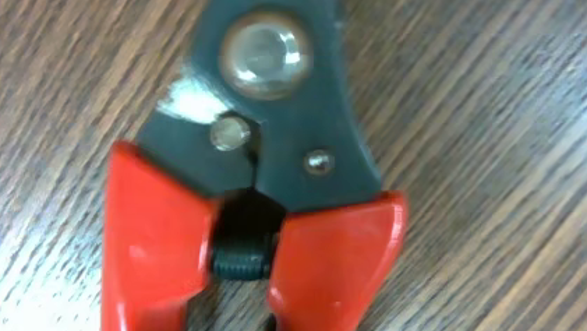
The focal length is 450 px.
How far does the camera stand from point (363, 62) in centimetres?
8.5

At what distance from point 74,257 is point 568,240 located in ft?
0.331

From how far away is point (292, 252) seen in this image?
3.02 inches

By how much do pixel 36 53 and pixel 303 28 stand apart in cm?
5.0

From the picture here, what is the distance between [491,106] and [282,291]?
0.171 feet

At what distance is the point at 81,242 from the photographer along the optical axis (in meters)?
0.092

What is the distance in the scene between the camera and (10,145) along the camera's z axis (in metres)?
0.089

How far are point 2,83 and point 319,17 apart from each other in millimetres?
61

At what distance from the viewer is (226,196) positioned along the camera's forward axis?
7.9 centimetres

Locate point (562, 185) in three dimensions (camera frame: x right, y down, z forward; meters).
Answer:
(0.054, 0.004, 0.088)

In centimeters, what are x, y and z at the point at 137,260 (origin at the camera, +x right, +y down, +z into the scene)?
(-2.7, 1.6, 7.7)

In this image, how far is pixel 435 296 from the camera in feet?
0.302

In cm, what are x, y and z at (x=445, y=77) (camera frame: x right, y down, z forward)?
(2.9, -1.6, 8.5)

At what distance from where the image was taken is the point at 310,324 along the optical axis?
0.077 metres

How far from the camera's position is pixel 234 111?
7.8 centimetres

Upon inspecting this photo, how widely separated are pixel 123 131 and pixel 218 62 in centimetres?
2.5

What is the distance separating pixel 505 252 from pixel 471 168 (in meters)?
0.019

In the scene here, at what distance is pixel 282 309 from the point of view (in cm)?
7.7
